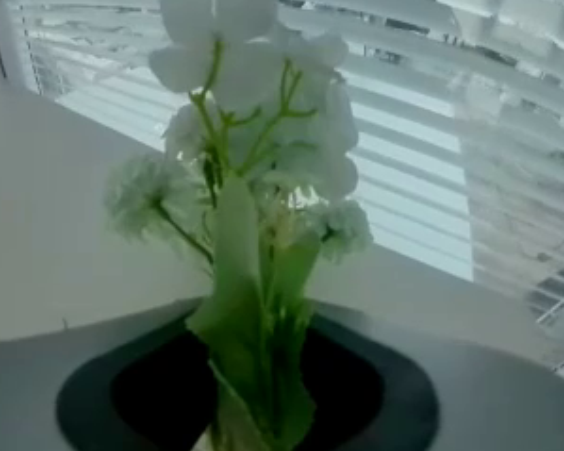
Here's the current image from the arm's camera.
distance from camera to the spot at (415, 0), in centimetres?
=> Around 13.1 centimetres
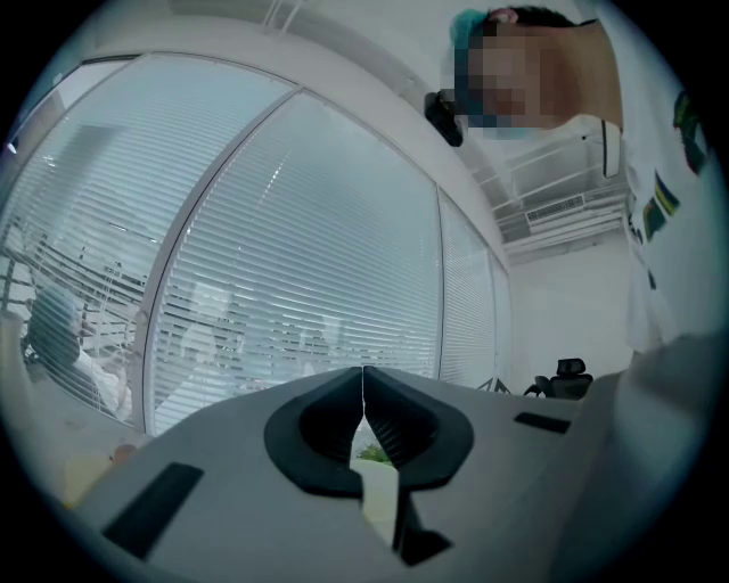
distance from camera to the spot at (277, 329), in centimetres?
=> Around 42.5 centimetres
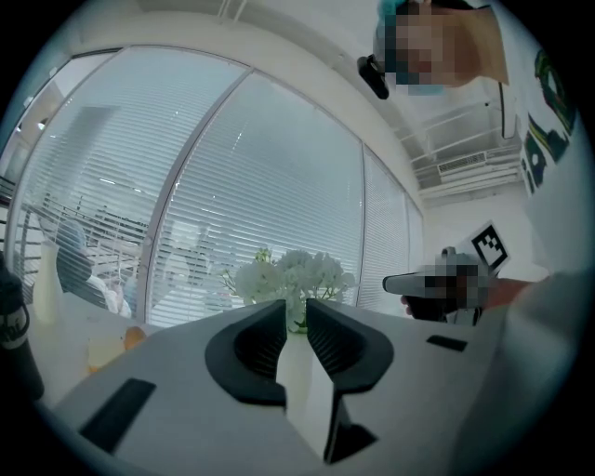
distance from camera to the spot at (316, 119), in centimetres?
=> Around 82.8 centimetres
